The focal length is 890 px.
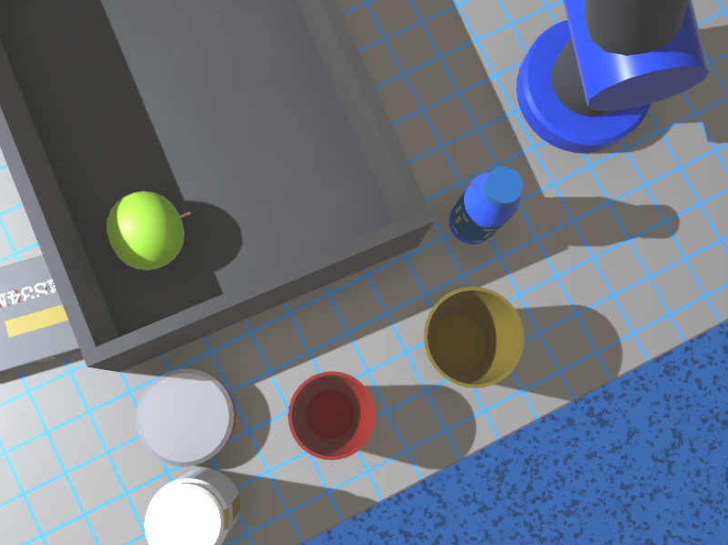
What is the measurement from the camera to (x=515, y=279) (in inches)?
33.52

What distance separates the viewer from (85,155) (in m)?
0.842

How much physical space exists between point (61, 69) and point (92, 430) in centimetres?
34.2

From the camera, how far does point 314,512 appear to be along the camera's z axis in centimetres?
81.0

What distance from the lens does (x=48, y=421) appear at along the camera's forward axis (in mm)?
808

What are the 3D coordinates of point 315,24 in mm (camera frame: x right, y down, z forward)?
(-44, -228, 822)

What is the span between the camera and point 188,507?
67.6 centimetres

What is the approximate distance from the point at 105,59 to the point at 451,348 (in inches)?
16.91

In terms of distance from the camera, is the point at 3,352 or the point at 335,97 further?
the point at 335,97

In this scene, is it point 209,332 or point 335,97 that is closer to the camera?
point 209,332

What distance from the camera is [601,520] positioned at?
56.32 inches

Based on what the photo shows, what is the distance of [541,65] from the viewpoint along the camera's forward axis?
847mm

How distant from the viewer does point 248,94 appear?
860mm

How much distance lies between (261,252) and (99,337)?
6.96 inches

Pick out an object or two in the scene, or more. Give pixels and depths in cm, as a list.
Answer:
- jar [193,511]: 67.6 cm
- bottle [486,205]: 73.5 cm
- cup [332,415]: 81.9 cm

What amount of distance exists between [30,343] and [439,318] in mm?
366

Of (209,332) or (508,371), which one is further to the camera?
(209,332)

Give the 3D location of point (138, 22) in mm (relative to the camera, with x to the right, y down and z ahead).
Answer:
(-217, -242, 864)
